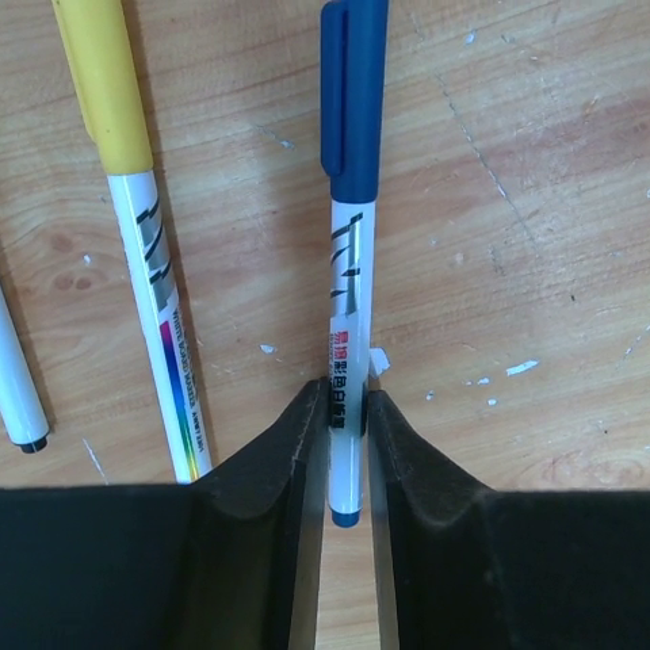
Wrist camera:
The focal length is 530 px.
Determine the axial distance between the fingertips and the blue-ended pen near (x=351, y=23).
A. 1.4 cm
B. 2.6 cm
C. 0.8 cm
B. 2.6 cm
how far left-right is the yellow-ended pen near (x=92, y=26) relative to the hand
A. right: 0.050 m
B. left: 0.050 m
B. left: 0.050 m
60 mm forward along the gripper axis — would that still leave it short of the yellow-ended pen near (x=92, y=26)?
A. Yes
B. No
B. No
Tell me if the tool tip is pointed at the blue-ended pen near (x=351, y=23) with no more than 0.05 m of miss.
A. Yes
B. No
B. No
